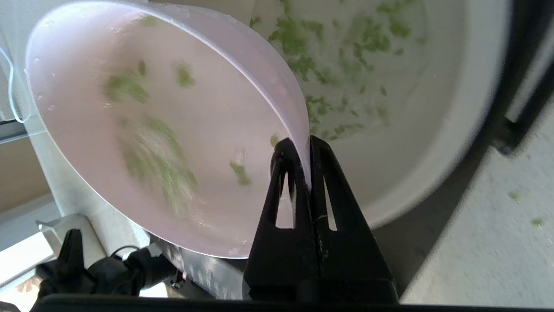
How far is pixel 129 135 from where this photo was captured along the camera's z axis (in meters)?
0.189

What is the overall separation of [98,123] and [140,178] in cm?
4.5

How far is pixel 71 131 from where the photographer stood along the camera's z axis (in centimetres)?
16.5

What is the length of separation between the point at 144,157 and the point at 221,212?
6.6 centimetres

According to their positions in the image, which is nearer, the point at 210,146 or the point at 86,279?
the point at 210,146

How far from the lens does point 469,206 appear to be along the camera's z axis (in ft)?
0.994

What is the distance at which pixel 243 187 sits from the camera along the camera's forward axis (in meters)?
0.198

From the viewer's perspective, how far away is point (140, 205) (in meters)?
0.193

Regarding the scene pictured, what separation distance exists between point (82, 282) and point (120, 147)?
40.4cm

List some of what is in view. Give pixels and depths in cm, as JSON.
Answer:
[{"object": "bowl", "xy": [130, 130], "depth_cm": 18.9}]

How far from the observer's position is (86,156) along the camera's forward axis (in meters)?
0.173

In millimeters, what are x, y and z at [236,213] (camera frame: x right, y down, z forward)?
(-30, 39, 196)

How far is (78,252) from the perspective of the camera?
17.72 inches

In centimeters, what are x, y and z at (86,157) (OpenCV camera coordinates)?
(-12.0, 0.0, 17.3)

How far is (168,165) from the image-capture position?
0.659 ft

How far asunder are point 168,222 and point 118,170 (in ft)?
0.159
